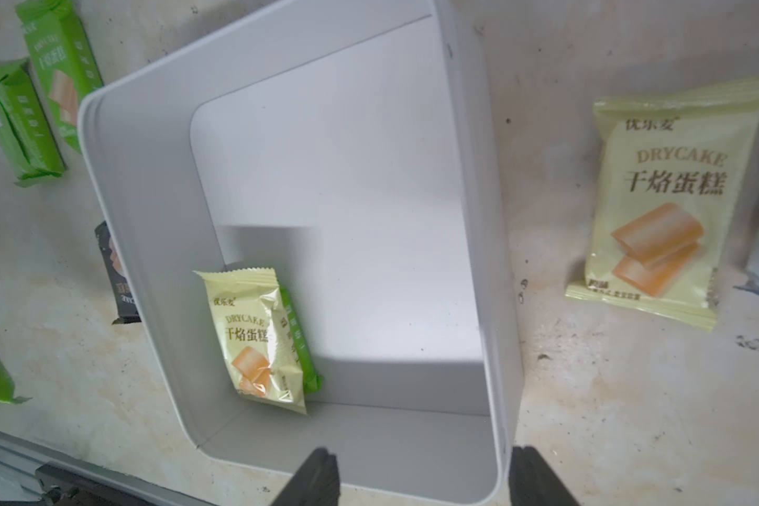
the yellow packet depth:
19.4 centimeters.
lateral move to align with the yellow packet:
Left 9.5 centimeters.
